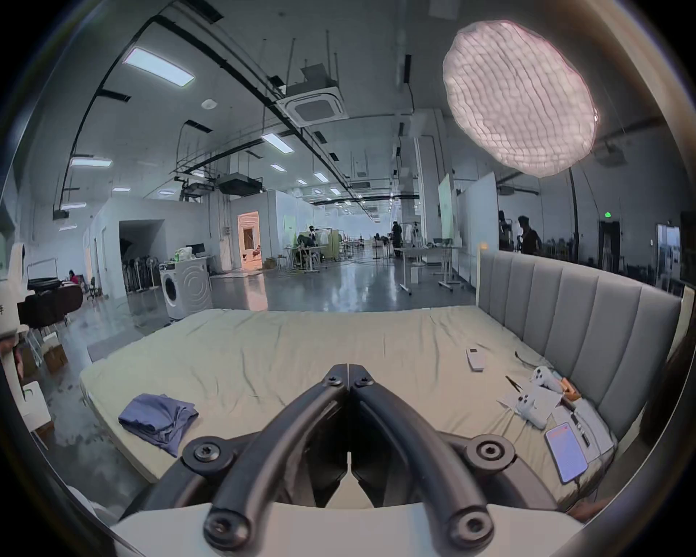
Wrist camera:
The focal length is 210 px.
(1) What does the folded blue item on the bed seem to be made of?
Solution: It seems to be made of fabric.
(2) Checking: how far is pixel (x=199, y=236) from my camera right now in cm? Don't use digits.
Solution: Six hundred eighty centimetres
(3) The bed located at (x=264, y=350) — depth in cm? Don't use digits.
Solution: Eighty centimetres
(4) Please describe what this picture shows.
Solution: The picture shows a wide-angle view from above a dark gripper, with a bed holding a folded cloth and several small electronic items, inside a large open workspace with a washing machine, desks and people in the background.
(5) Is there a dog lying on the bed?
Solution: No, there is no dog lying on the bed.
